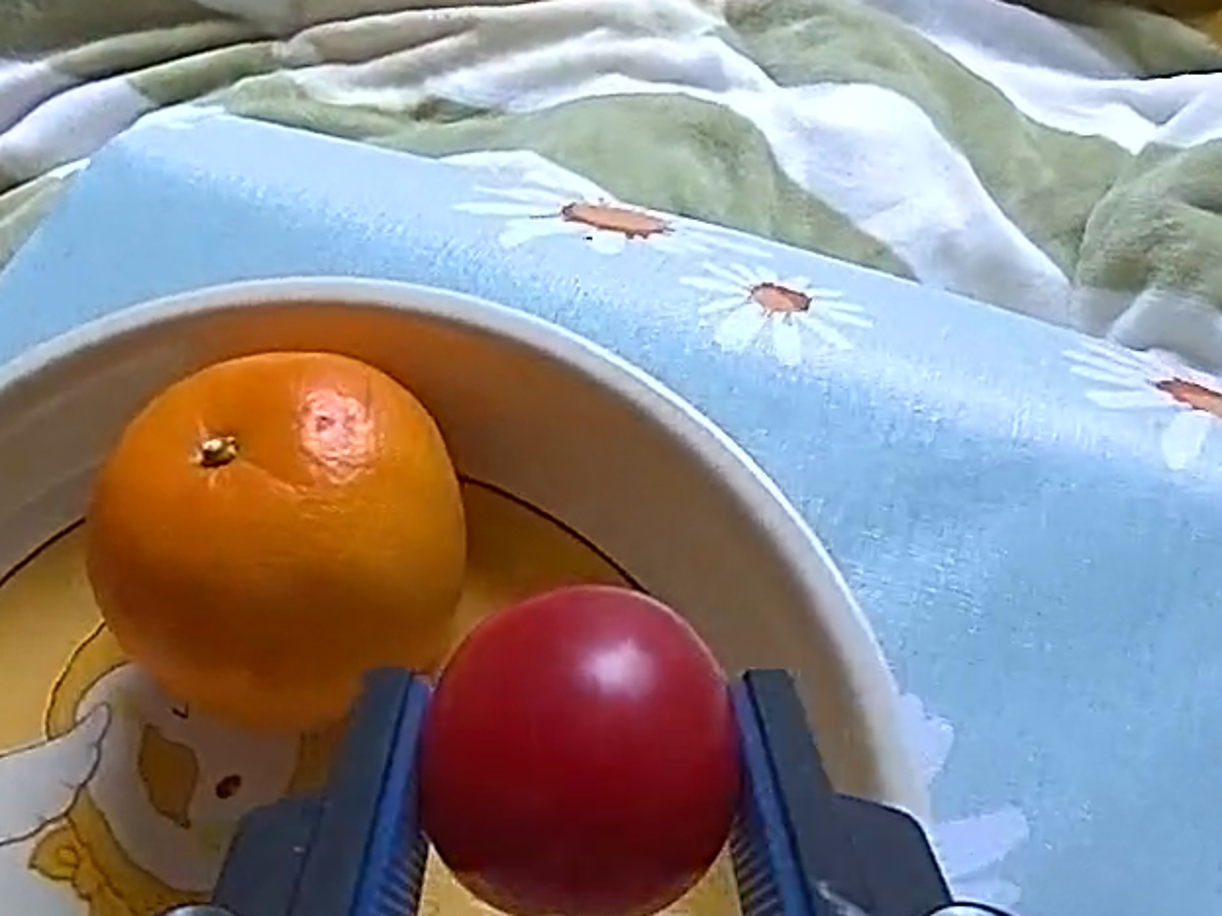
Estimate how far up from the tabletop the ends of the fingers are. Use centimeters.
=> 5.8
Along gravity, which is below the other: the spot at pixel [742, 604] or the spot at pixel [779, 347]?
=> spot at pixel [779, 347]
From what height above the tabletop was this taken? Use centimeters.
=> 18.6
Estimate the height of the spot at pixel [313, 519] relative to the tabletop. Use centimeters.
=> 5.0
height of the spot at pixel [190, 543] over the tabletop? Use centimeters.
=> 5.1
